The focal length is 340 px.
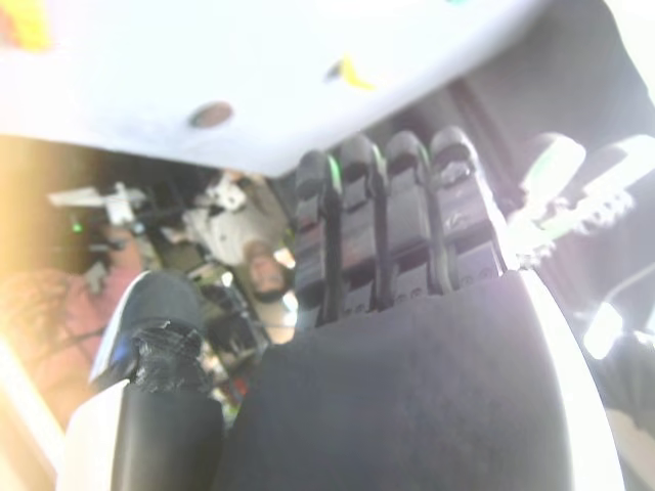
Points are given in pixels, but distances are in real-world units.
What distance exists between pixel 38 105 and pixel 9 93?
2.3cm

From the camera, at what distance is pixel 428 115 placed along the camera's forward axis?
2.890 ft

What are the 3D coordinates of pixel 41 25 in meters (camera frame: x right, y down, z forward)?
(-0.171, -0.131, 0.179)

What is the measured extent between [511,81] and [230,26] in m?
0.755

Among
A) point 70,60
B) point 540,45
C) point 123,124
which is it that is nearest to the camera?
point 70,60

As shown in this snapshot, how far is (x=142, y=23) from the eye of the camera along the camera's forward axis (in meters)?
0.228

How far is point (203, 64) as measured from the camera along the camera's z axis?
30.3 cm

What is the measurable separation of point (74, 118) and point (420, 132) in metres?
0.763

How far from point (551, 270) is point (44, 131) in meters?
0.866

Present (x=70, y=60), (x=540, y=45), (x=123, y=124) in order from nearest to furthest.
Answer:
(x=70, y=60) → (x=123, y=124) → (x=540, y=45)

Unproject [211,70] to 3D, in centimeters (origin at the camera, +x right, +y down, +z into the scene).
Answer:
(-13.1, -18.0, 31.6)

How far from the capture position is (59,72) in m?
0.228

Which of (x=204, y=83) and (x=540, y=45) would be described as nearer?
(x=204, y=83)

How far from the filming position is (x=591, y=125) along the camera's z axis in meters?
0.700

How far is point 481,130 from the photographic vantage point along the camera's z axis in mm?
830

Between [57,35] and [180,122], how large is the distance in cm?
16.6

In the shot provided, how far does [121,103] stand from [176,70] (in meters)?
0.057

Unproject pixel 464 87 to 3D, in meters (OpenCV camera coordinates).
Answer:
(0.289, -0.442, 0.856)

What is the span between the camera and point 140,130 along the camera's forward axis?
34.2 centimetres

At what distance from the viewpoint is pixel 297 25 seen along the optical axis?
323 millimetres

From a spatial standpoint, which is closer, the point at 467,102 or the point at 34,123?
the point at 34,123

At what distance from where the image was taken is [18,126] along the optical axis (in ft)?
0.818

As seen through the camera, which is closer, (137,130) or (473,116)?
(137,130)
